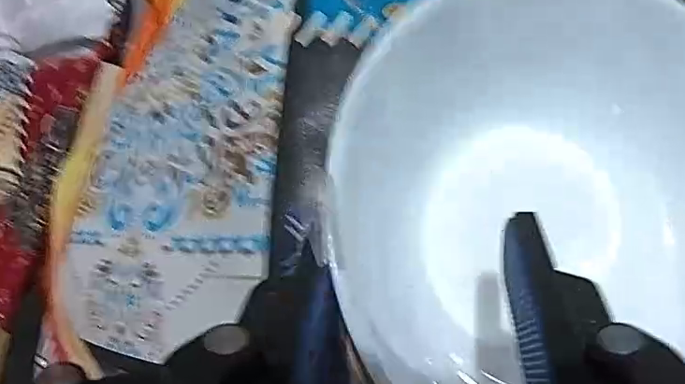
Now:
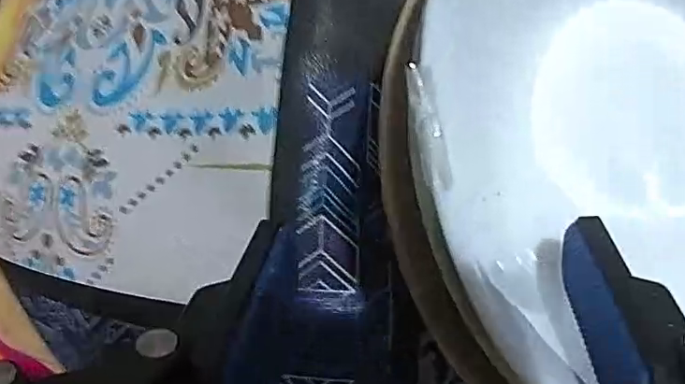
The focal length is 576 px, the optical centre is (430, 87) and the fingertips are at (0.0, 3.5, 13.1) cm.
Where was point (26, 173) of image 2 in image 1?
[102, 280]
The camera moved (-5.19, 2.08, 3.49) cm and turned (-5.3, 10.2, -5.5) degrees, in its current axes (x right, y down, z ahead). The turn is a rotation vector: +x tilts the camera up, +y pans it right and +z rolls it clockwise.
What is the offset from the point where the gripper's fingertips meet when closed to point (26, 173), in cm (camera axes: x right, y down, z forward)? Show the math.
Match in image 1: (102, 280)
Lens distortion: too large to triangulate
Depth by eye ≈ 14.2 cm
Right of the camera ≈ -12.3 cm
Down from the camera ≈ 2.6 cm
Offset = (right, down, depth) - fingertips = (-12.3, 2.6, 14.2) - (0.0, 3.5, 13.1) = (-12.3, -0.9, 1.1) cm
If I closed now, would that point be between the fingertips? no
